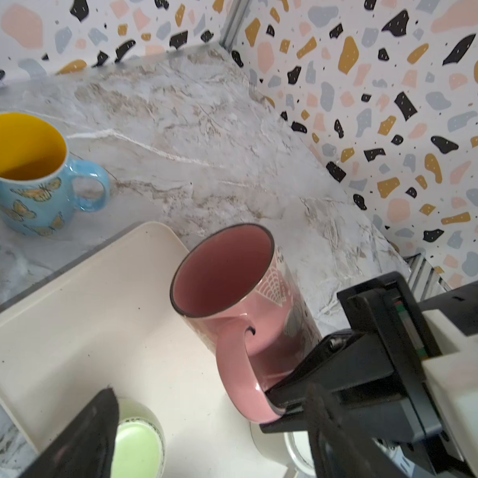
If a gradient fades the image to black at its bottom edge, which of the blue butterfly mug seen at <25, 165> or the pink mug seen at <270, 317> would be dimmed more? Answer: The pink mug
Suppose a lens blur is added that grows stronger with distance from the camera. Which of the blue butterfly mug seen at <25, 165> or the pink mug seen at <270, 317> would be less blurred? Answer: The pink mug
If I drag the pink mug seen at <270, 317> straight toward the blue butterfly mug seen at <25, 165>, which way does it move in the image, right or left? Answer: Left
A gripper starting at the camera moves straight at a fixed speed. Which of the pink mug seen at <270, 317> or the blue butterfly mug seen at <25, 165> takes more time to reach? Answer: The blue butterfly mug
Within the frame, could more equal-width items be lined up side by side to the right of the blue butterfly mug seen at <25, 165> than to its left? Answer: Yes
